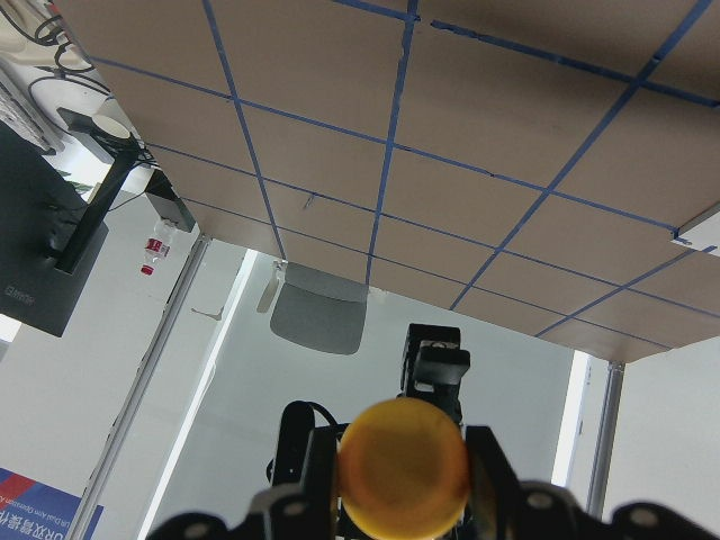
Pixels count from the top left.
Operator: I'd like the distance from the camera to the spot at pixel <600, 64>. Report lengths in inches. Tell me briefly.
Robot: Looking through the camera, the spot at pixel <600, 64> is about 20.4 inches away.
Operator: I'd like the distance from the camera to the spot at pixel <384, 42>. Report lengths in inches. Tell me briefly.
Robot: Looking through the camera, the spot at pixel <384, 42> is about 22.9 inches away.
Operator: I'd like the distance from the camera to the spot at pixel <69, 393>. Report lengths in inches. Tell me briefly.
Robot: Looking through the camera, the spot at pixel <69, 393> is about 93.4 inches away.
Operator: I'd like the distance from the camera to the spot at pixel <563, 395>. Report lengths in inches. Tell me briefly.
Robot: Looking through the camera, the spot at pixel <563, 395> is about 71.3 inches away.
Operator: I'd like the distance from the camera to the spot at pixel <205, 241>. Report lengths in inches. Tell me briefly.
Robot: Looking through the camera, the spot at pixel <205, 241> is about 57.5 inches away.
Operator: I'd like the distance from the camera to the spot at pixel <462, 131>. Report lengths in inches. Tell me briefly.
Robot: Looking through the camera, the spot at pixel <462, 131> is about 27.0 inches away.
